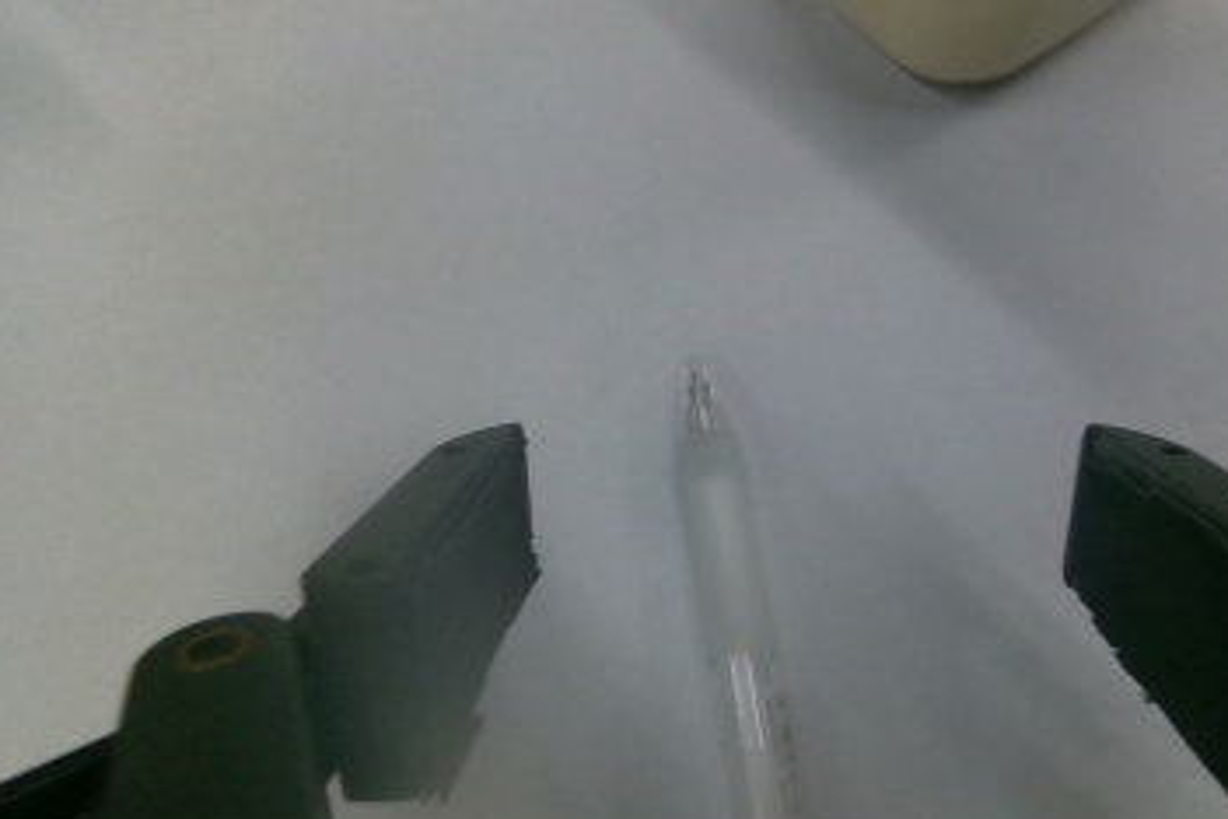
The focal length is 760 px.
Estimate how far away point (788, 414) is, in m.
0.147
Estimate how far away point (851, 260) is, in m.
0.155
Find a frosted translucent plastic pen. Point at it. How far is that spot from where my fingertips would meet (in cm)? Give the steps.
Where the fingertips would meet: pixel (789, 477), depth ≈ 11.2 cm
Frosted translucent plastic pen: pixel (711, 474), depth ≈ 14.4 cm
Ahead = object depth − fingertip depth = 14.4 − 11.2 = 3.2 cm
Right of the fingertips ≈ -1.2 cm
Down from the fingertips ≈ 0.2 cm
Straight-line distance = √(ahead² + right² + down²) = √(3.2² + (-1.2)² + 0.2²) = 3.4 cm
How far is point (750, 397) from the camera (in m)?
0.148
